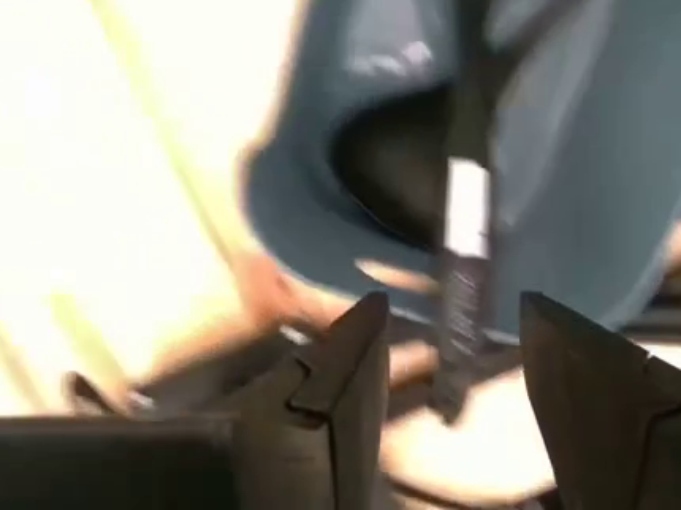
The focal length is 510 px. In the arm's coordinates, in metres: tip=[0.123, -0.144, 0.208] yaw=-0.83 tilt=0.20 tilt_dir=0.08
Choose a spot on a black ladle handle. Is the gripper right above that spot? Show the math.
Black ladle handle: pixel (464, 249)
Going straight down, the gripper lands at: (388, 203)
Offset right in the image ≈ 0.024 m
Offset up in the image ≈ -0.007 m
Image right, in the arm's axes = (cos(yaw), sin(yaw)) = (cos(-0.83), sin(-0.83)) = (0.675, -0.738)
Image up, in the arm's axes = (-sin(yaw), cos(yaw)) = (0.738, 0.675)
Move = offset right × image right + offset up × image up = 0.024 × (0.675, -0.738) + (-0.007) × (0.738, 0.675) = (0.011, -0.022) m
Goal = tip + move = (0.123, -0.144) + (0.011, -0.022) = (0.134, -0.166) m
Length of the move = √(0.011² + (-0.022)²) = 0.025 m
Lined up (within 0.02 m)? 0.025 ≥ 0.02, so no
